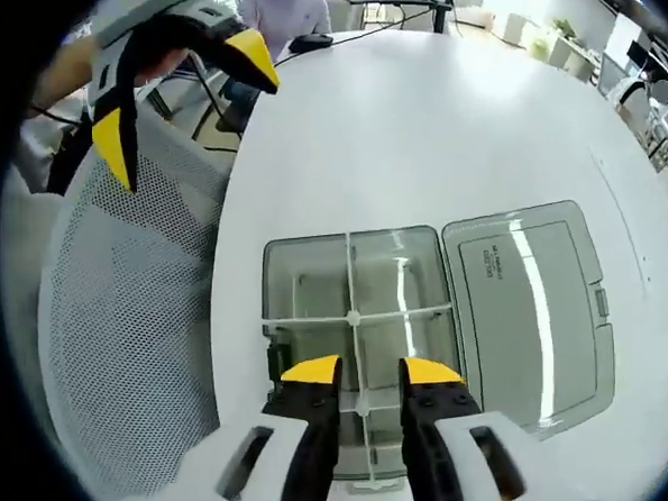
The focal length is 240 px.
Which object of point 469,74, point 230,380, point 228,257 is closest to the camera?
point 230,380

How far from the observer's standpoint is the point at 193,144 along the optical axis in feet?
0.73

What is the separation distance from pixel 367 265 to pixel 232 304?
125 millimetres

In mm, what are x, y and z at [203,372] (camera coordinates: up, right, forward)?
(-123, -139, 195)

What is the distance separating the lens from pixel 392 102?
10.58 inches

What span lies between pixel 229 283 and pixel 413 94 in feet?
1.09

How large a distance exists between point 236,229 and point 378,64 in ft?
1.20

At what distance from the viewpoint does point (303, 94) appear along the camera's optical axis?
0.30 metres

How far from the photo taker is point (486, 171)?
0.21m

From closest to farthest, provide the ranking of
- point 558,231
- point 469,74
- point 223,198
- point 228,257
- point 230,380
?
point 558,231, point 230,380, point 228,257, point 223,198, point 469,74

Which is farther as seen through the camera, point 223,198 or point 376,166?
point 223,198

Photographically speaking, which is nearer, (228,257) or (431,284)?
(431,284)

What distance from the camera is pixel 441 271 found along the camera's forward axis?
13.5cm

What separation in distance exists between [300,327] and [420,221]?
135 mm

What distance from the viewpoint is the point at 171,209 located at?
0.21m

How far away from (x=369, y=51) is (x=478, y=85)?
229mm

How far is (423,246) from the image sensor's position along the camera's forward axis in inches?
5.95

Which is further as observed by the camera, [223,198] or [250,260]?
[223,198]

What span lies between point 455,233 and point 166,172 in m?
0.28

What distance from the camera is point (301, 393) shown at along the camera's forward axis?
0.252 feet

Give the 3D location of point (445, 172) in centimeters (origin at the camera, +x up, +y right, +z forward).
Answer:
(8.2, 11.2, 21.5)

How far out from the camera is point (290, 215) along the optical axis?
0.727ft

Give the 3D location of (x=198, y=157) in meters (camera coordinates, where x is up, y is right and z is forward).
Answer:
(0.107, -0.162, 0.230)
